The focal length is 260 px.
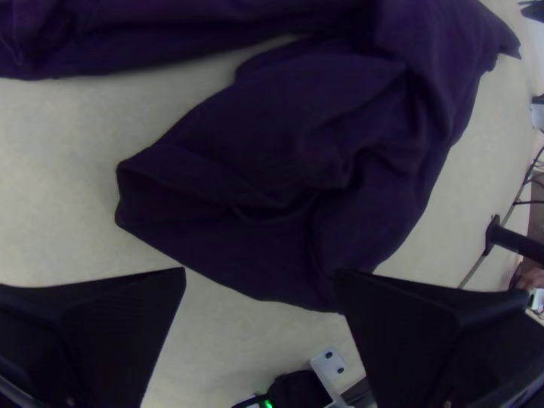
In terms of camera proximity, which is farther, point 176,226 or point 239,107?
point 176,226

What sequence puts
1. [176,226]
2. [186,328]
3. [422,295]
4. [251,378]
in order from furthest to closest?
[251,378] > [186,328] > [176,226] > [422,295]

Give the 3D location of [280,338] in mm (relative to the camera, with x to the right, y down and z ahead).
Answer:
(8, 111, 196)

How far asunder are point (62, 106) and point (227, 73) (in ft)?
0.349

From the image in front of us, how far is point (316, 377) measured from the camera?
0.652ft

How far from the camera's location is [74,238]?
130 millimetres

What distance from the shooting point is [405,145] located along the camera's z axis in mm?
134

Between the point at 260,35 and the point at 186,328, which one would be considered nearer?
the point at 260,35

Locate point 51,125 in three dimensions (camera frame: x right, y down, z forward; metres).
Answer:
(-0.134, -0.050, 0.112)

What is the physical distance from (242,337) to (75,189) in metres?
0.160

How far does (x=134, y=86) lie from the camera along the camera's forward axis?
4.95 inches

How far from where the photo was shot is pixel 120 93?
12.4cm

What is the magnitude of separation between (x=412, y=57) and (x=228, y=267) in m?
0.166

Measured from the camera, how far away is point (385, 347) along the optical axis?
0.068 metres

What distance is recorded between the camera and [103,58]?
0.364ft

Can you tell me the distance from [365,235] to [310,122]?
0.090 metres

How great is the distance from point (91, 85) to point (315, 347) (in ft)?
0.882

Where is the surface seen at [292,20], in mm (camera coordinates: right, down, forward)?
(13, -102, 119)

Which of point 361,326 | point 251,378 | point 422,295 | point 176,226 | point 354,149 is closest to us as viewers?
point 422,295

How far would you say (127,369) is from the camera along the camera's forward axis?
0.058 m

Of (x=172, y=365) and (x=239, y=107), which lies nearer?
(x=239, y=107)

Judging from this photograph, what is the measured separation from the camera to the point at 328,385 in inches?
7.38

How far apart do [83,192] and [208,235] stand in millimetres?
84
